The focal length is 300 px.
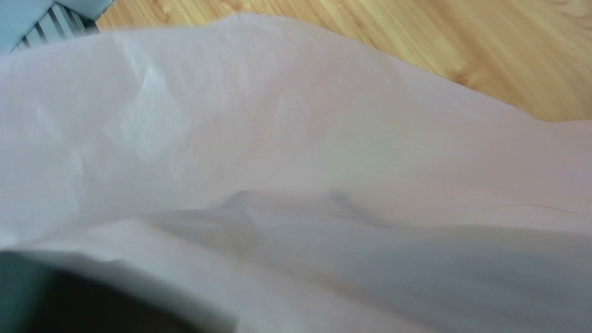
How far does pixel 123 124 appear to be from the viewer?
274 mm

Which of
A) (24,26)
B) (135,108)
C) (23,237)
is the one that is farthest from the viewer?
(24,26)

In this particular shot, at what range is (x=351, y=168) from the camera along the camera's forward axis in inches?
9.95

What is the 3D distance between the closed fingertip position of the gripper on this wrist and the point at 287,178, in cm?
10.6

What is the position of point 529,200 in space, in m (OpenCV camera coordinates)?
(0.182, 0.026, 0.226)

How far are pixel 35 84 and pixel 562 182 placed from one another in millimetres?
458

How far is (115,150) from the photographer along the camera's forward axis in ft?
0.88

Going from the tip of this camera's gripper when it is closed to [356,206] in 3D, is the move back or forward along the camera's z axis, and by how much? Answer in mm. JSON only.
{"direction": "forward", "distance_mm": 98}

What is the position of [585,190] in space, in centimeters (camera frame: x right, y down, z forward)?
(21.8, 1.9, 21.9)

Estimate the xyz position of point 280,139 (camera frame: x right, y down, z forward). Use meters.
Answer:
(-0.010, -0.022, 0.262)

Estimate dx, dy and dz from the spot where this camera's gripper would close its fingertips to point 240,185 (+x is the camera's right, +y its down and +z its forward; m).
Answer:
(-0.044, 0.000, 0.108)

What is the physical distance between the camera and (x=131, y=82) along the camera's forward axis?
283 millimetres

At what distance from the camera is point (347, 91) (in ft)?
0.87

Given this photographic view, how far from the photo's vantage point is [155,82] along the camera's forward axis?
0.922ft

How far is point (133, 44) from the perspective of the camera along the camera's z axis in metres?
0.29

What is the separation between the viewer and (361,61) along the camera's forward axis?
0.887 feet

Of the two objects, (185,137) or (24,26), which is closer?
(185,137)

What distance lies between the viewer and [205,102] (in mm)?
273

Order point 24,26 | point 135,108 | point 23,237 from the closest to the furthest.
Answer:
point 23,237
point 135,108
point 24,26

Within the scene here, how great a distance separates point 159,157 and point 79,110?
9.0 centimetres

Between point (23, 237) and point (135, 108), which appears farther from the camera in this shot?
point (135, 108)

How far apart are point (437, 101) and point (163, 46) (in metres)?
0.26

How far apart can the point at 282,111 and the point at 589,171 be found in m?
0.24

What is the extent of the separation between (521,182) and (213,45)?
0.963 feet

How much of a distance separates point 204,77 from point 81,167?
0.442 feet

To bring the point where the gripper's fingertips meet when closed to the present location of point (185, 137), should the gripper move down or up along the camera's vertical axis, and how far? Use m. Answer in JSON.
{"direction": "up", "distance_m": 0.042}

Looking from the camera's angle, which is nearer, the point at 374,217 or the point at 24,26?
the point at 374,217
